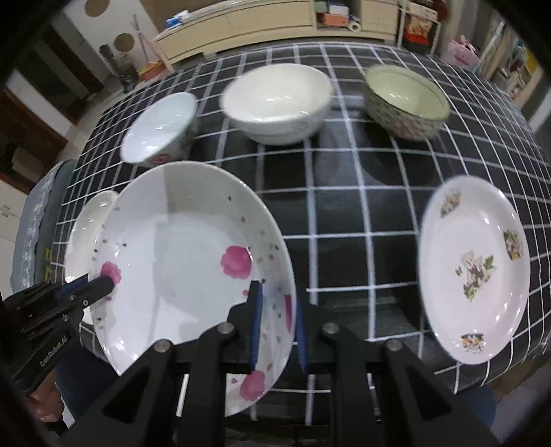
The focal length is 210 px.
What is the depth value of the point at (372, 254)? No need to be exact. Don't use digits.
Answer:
One hundred seventy-seven millimetres.
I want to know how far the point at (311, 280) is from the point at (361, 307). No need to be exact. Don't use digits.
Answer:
Fifty-two millimetres.
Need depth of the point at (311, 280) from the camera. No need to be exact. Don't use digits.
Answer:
One hundred eighty-one millimetres.
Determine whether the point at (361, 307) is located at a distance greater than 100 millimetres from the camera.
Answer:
Yep.
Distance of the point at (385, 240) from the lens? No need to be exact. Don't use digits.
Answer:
One hundred seventy-eight millimetres.
